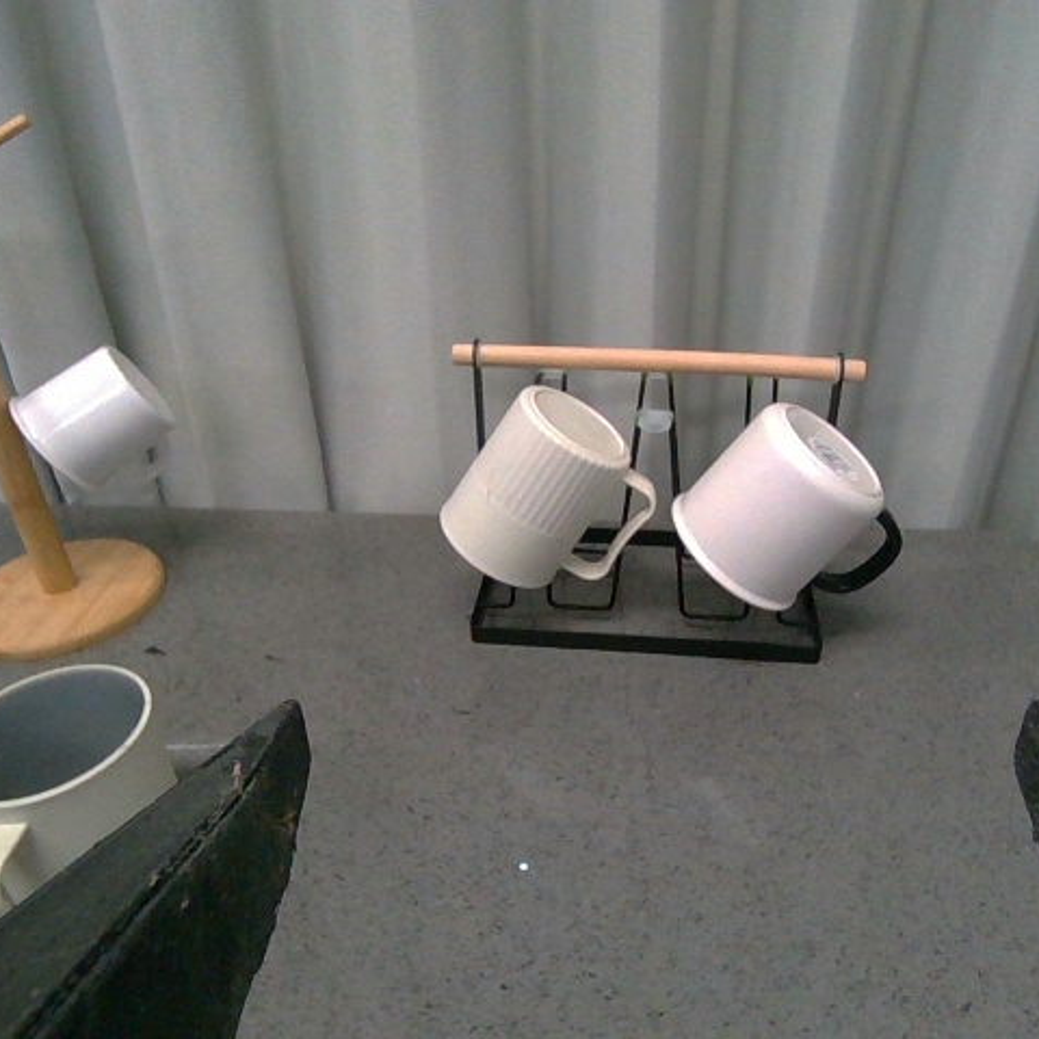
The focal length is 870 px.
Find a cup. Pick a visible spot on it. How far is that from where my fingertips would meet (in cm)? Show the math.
Where the fingertips would meet: at (643, 723), depth ≈ 10.0 cm
Cup: at (518, 514), depth ≈ 48.7 cm
Forward = object depth − fingertip depth = 48.7 − 10.0 = 38.7 cm
Right of the fingertips ≈ -4.0 cm
Down from the fingertips ≈ -3.1 cm
Total distance = √(forward² + right² + down²) = √(38.7² + (-4.0)² + (-3.1)²) = 39.0 cm
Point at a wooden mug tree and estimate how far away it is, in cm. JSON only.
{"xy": [57, 600], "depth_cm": 58.5}
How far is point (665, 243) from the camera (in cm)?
59.1
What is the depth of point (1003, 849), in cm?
41.9
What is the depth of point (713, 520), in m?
0.487
